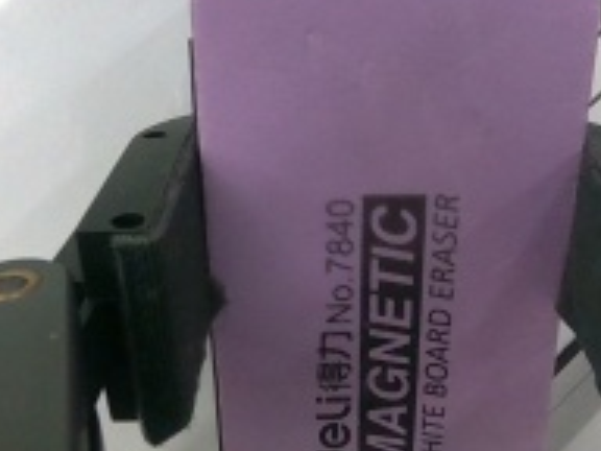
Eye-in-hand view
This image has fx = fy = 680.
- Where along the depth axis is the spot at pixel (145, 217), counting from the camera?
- ~78 mm
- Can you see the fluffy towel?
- no
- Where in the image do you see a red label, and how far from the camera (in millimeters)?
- red label not found
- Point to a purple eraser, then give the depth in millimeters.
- (386, 270), 92 mm
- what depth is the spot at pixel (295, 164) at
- ~88 mm
